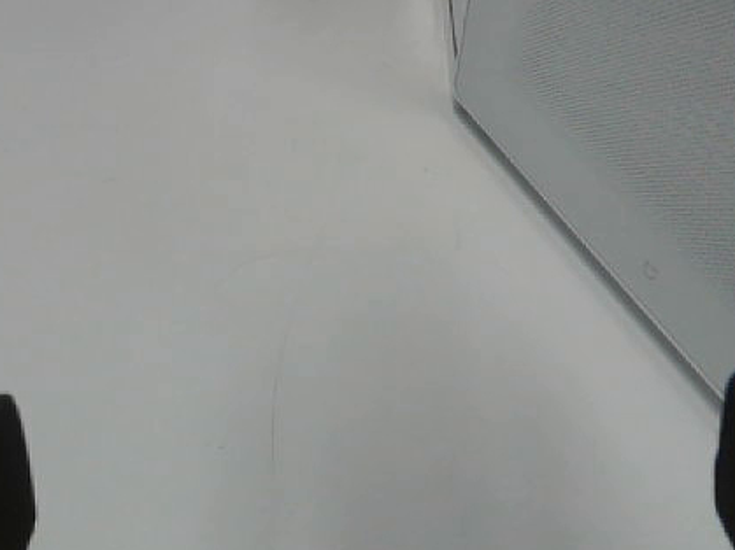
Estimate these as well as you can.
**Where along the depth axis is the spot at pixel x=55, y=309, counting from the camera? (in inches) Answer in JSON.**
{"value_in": 16.7}

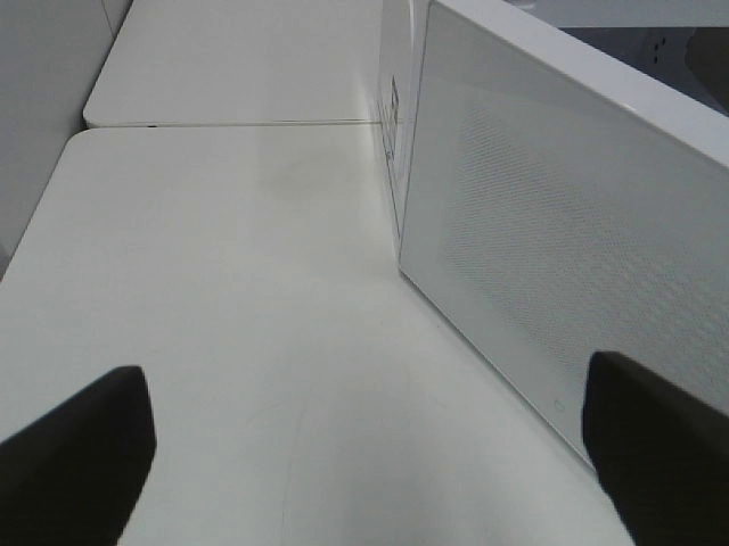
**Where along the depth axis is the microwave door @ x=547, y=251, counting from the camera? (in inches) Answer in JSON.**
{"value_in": 13.0}

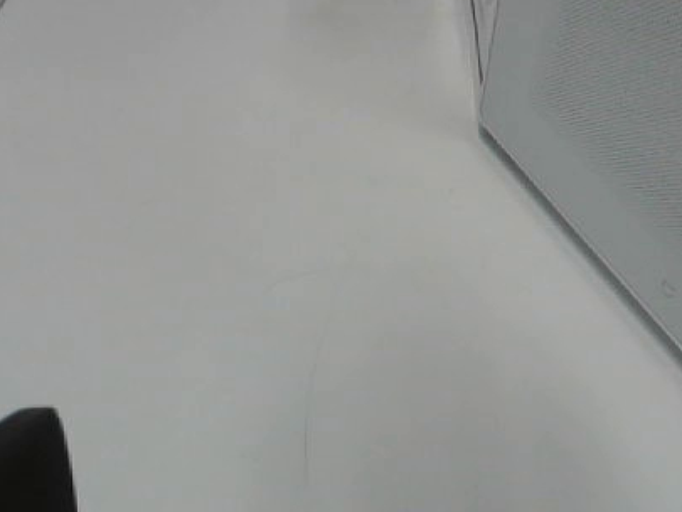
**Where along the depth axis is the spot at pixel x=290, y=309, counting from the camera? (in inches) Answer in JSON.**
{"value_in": 17.4}

